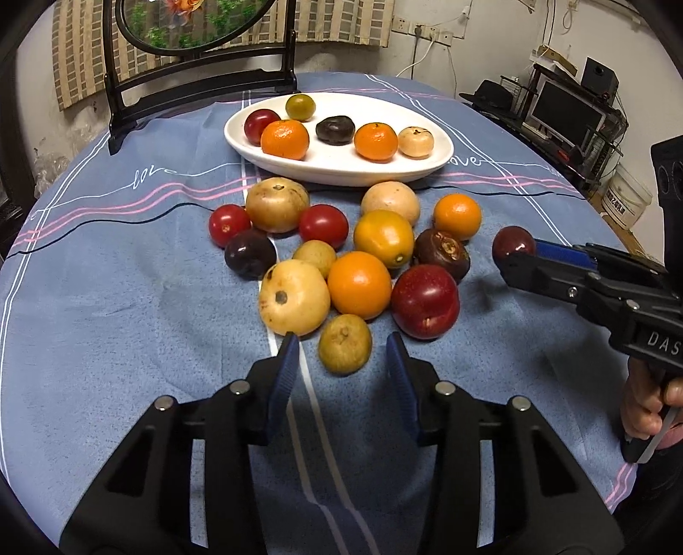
The surface at (290, 165) and the surface at (236, 406) sit about 16.7 cm from each other.
The surface at (286, 442) and the surface at (411, 113) sit about 38.8 cm from each other.
The surface at (547, 195) and the surface at (298, 143) sit about 32.7 cm from each other.
Looking at the surface at (236, 406) and the surface at (279, 258), what sits nearer the lens is the surface at (236, 406).
The surface at (290, 165) is at a depth of 18.3 cm.
From where the picture was taken, the surface at (547, 195) is about 26.9 cm away.
The range from the camera to the surface at (286, 442) is 9.8 cm.
For the surface at (298, 143) versus the surface at (411, 113), the deeper object is the surface at (411, 113).
